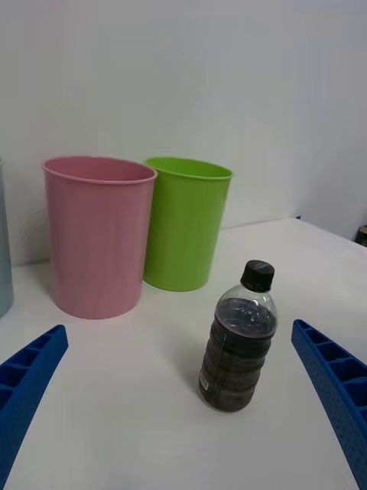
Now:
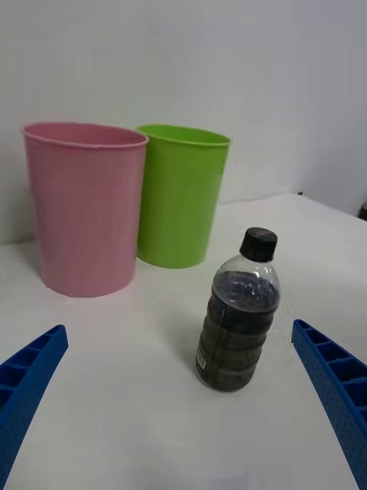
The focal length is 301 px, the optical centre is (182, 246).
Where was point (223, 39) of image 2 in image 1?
[226, 79]
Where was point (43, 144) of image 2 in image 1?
[63, 180]
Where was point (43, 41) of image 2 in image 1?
[63, 85]
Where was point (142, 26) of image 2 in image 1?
[152, 69]
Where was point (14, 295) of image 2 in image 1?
[28, 316]
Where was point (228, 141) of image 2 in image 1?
[230, 174]
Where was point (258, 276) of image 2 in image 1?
[257, 304]
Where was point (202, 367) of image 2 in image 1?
[205, 388]
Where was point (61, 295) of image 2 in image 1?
[72, 317]
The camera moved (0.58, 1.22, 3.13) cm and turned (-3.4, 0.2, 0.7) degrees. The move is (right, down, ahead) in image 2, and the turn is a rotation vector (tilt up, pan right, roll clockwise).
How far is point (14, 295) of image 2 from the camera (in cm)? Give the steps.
Match in image 1: (28, 316)
Lens distortion: small
With the camera's turn undone = (28, 316) rotated by (3.4, -0.2, -0.7) degrees = (29, 299)
Parallax in x = 29 - 14 = 15 px
Pixels from centre = 29 - 182 = -153 px
Depth = (focal length · move right - pixels from centre · move ahead) / parallax = (301 · 0.58 - (-153) · 3.13) / 15 = (174.58 - (-478.89)) / 15 = 653.47 / 15 = 43.6 cm
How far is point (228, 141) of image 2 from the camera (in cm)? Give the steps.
Match in image 1: (230, 174)
Lens distortion: small
With the camera's turn undone = (230, 174) rotated by (3.4, -0.2, -0.7) degrees = (229, 154)
Parallax in y = 154 - 141 = 13 px
Pixels from centre = 154 - 246 = -92 px
Depth = (focal length · move down - pixels from centre · move ahead) / parallax = (301 · 1.22 - (-92) · 3.13) / 13 = (367.22 - (-287.96)) / 13 = 655.18 / 13 = 50.4 cm
